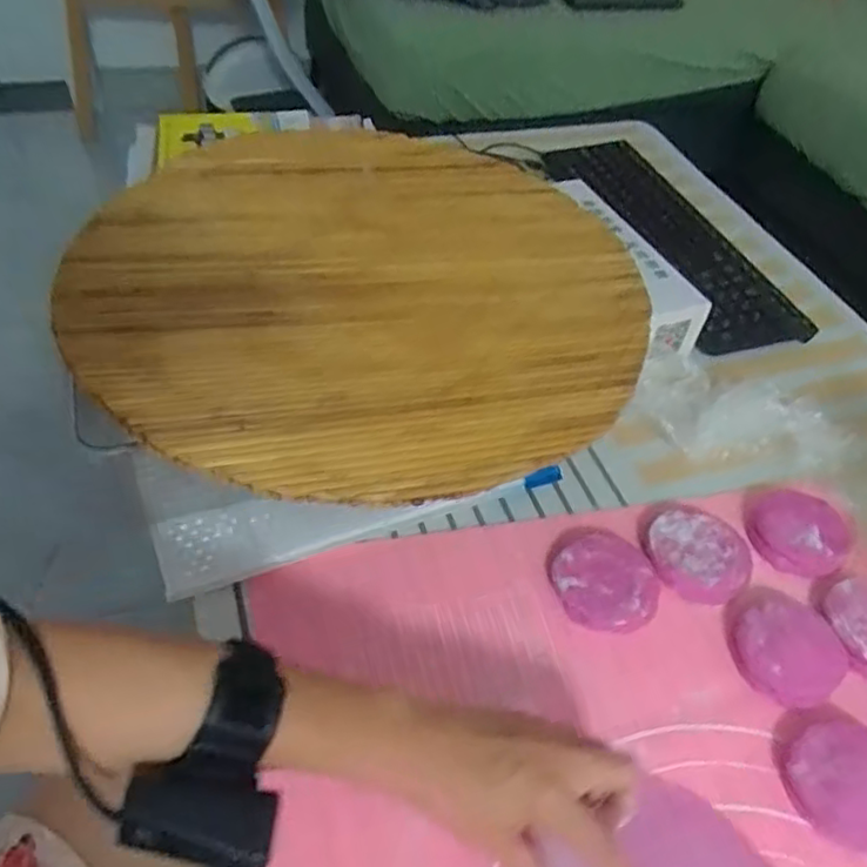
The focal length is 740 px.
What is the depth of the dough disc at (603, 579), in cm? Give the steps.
Endpoints: (550, 582), (660, 583)
Real span ≈ 8.3 cm
Span in pixels = √((660 - 550)² + (583 - 582)²) = 110 px
Distance from the camera = focal length · real span / span in pixels = 740 · 8.3 / 110 = 55.8 cm
